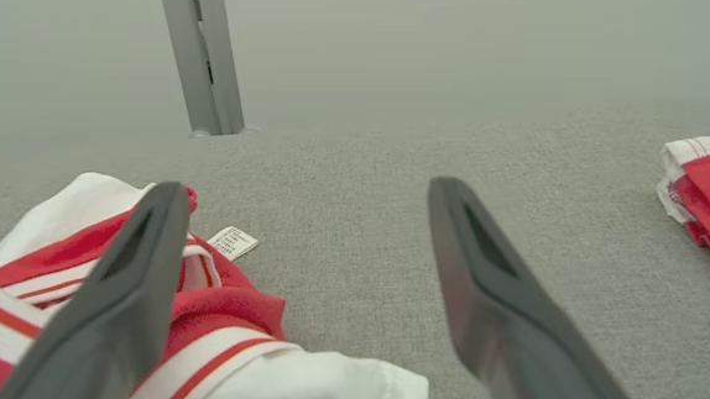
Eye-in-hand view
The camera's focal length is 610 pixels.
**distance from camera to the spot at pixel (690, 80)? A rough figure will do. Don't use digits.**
Thirty-two inches

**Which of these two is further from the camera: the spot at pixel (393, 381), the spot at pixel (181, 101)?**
The spot at pixel (181, 101)

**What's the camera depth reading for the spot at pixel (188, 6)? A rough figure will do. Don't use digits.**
Twenty-nine inches

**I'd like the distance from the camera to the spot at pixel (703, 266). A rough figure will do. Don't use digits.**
Thirteen inches

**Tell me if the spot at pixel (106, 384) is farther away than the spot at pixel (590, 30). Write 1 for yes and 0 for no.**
0

